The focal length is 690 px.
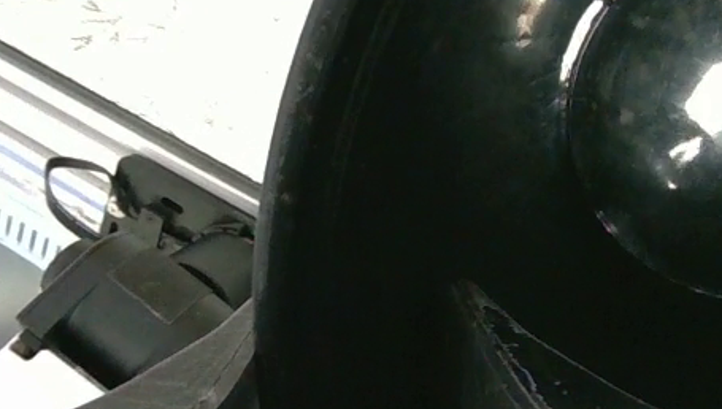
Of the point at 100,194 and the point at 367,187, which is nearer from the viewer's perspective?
the point at 367,187

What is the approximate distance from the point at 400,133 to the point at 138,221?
326mm

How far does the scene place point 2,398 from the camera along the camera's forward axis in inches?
10.73

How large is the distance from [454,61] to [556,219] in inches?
2.20

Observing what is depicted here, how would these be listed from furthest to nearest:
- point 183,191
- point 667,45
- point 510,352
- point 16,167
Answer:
point 16,167 → point 183,191 → point 667,45 → point 510,352

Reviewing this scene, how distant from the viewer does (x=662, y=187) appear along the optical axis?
17.5 cm

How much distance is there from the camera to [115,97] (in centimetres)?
42.8

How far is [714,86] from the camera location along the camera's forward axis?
166mm

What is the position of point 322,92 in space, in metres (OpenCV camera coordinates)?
(-0.006, -0.017, 0.102)

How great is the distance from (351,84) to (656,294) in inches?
4.57

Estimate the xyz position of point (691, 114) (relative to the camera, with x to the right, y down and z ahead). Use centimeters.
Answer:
(8.2, -2.2, 16.9)

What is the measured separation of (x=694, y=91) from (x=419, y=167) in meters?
0.078

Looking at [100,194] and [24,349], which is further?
[100,194]

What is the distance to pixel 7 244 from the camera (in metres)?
0.494

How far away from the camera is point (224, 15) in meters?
0.388

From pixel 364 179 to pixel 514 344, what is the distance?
3.9 centimetres

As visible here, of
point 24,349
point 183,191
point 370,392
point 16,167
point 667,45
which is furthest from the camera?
point 16,167

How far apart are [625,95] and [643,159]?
0.017 meters

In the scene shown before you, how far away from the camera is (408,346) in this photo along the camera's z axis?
136 millimetres

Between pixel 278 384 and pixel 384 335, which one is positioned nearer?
pixel 278 384

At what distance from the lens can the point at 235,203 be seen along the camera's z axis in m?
0.417

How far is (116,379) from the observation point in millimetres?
281

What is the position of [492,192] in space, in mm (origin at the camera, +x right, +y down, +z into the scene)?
(31, -3, 160)
